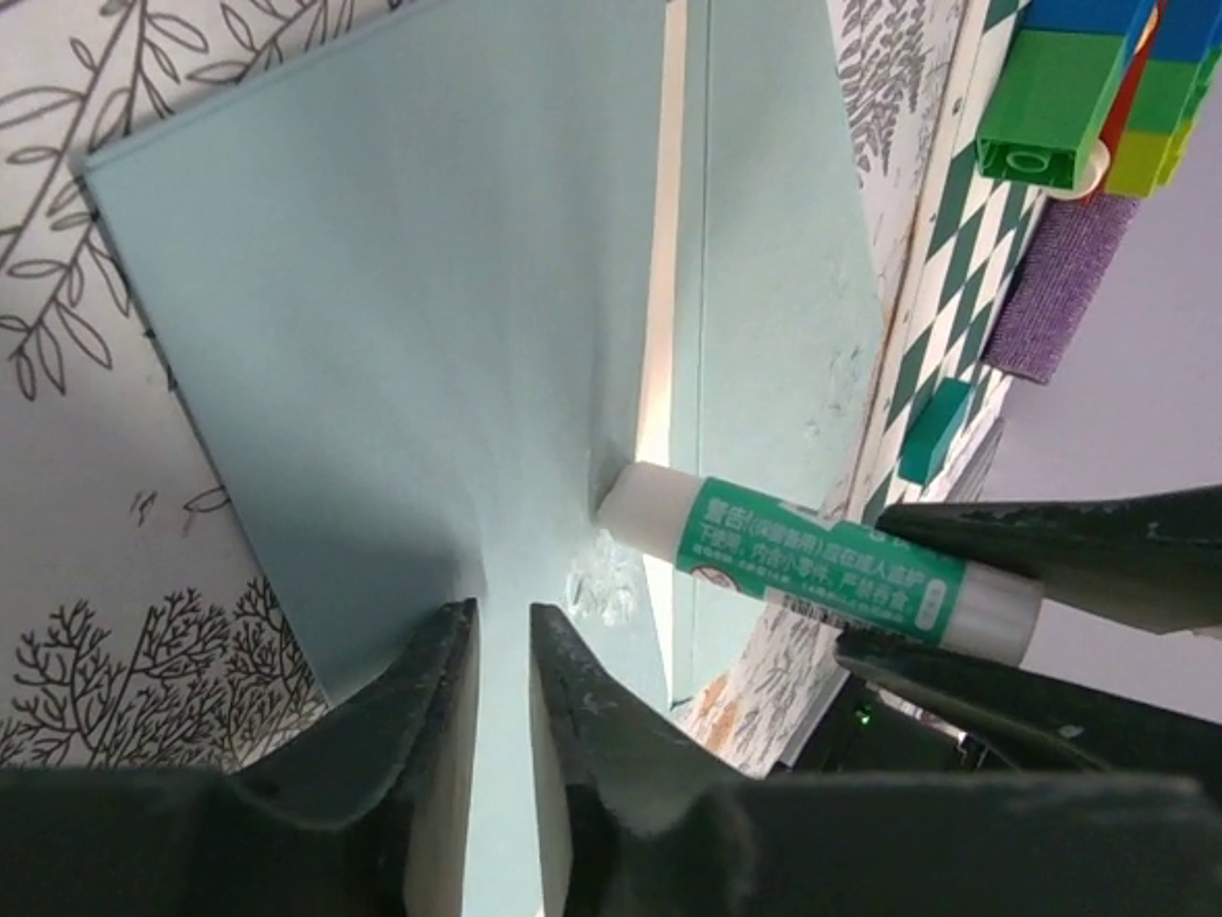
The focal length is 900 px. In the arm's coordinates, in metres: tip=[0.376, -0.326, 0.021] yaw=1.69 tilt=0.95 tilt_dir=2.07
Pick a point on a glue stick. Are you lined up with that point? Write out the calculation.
Glue stick: pixel (816, 561)
Where the gripper would land, going straight down: (462, 604)
Error right in the image ≈ 0.044 m
Error up in the image ≈ 0.004 m
Image right, in the arm's axes = (cos(yaw), sin(yaw)) = (cos(1.69), sin(1.69)) = (-0.119, 0.993)
Image up, in the arm's axes = (-sin(yaw), cos(yaw)) = (-0.993, -0.119)
Move = error right · image right + error up · image up = 0.044 · (-0.119, 0.993) + 0.004 · (-0.993, -0.119) = (-0.009, 0.043) m
New position = tip + move = (0.376, -0.326) + (-0.009, 0.043) = (0.367, -0.283) m
Distance to move = √((-0.009)² + 0.043²) = 0.044 m
Lined up (within 0.02 m)? 0.044 ≥ 0.02, so no
